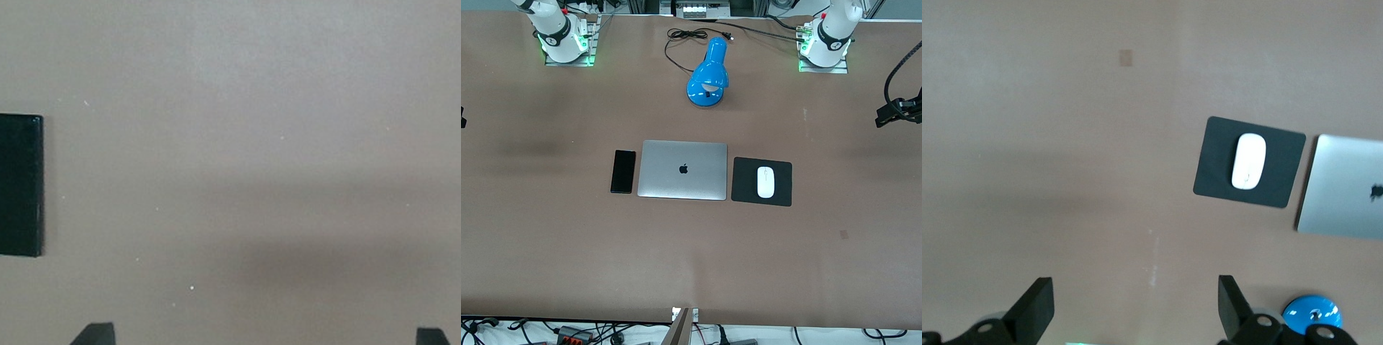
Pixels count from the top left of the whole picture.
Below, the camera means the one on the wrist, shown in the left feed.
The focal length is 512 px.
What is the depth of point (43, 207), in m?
0.562
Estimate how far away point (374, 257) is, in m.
0.569
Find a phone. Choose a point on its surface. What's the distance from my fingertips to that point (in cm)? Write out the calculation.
Where the fingertips would meet: pixel (271, 339), depth ≈ 16.4 cm
Phone: pixel (6, 182), depth ≈ 55.0 cm
Ahead = object depth - fingertip depth = 55.0 - 16.4 = 38.6 cm
Right of the fingertips ≈ -31.3 cm
Down from the fingertips ≈ -2.8 cm
Distance = √(ahead² + right² + down²) = √(38.6² + (-31.3)² + (-2.8)²) = 49.8 cm
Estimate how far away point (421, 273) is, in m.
0.571
